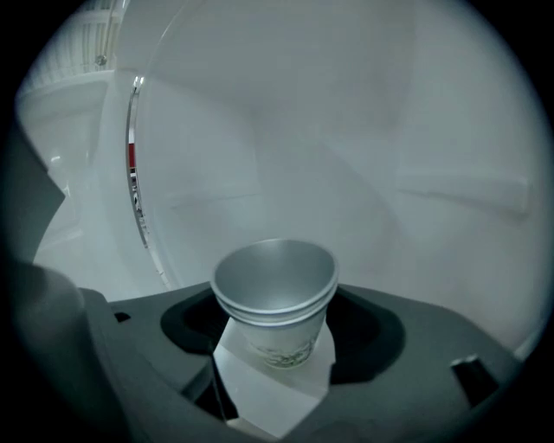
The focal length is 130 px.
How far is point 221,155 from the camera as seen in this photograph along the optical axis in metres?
0.28

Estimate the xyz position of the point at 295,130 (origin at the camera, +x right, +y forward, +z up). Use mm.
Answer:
(36, 238, 187)

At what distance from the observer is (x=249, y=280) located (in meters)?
0.09

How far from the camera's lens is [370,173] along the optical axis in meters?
0.22

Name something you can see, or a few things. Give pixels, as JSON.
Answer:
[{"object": "cup", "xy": [274, 298]}]

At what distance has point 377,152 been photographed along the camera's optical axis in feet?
0.66

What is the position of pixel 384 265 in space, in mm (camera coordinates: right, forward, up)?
(259, 256, -110)

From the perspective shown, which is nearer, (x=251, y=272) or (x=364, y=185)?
(x=251, y=272)

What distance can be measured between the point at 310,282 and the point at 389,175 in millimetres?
270

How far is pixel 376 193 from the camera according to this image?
0.741 ft

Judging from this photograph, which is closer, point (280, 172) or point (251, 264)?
point (251, 264)

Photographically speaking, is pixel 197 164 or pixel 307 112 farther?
pixel 197 164

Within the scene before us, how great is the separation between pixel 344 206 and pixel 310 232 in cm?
9.3

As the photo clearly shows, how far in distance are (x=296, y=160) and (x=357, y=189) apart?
13.8cm

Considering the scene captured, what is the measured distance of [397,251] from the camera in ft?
0.78

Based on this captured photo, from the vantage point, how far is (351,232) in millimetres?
263

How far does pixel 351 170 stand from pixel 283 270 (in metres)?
0.24

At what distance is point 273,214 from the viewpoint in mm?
300
